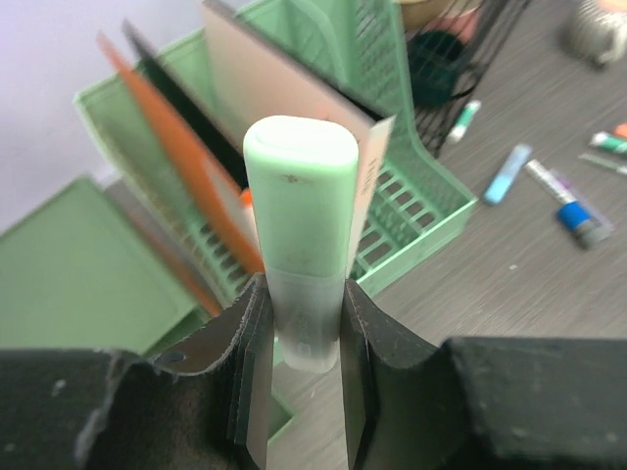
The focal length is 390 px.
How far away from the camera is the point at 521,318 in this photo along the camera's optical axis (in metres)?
0.49

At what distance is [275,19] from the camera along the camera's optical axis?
1.383 feet

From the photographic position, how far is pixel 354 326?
0.09 m

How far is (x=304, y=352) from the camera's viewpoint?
0.438ft

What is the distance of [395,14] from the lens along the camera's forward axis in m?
0.40

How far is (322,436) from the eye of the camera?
453 mm

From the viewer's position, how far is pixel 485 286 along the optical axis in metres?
0.51

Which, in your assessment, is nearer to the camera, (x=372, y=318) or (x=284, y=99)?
(x=372, y=318)

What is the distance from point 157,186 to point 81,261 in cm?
18.2

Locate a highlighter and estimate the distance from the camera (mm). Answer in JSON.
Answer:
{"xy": [298, 245], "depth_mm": 89}

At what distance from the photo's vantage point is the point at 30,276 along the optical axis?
0.34 m

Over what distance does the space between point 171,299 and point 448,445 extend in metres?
0.31

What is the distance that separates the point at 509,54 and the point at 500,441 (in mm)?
821

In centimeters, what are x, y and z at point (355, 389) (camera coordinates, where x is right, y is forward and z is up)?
(0.9, 8.3, -3.3)

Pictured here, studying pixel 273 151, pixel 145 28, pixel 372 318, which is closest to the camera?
pixel 273 151

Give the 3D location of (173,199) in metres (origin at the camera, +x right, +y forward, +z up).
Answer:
(-0.196, 0.536, 0.053)

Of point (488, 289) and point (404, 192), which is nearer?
point (488, 289)

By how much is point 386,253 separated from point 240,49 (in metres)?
0.32
